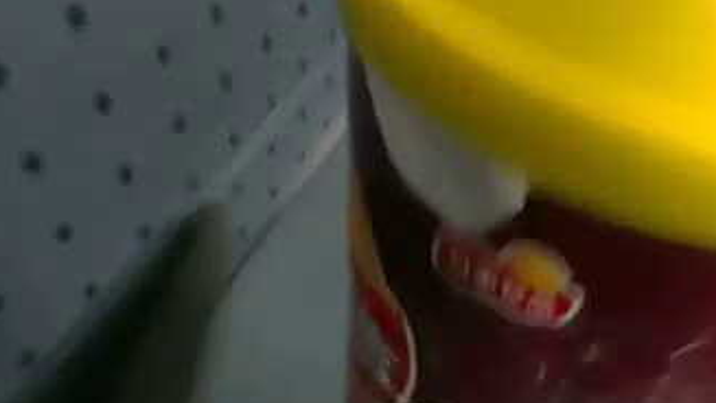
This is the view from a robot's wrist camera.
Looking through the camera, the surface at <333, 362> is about 25.5 centimetres away.
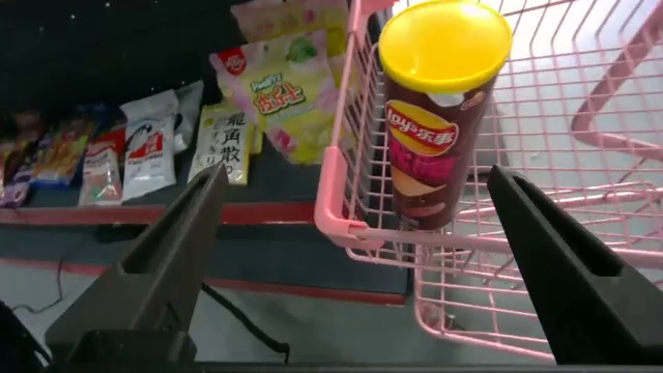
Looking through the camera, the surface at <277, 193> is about 55.7 centimetres away.
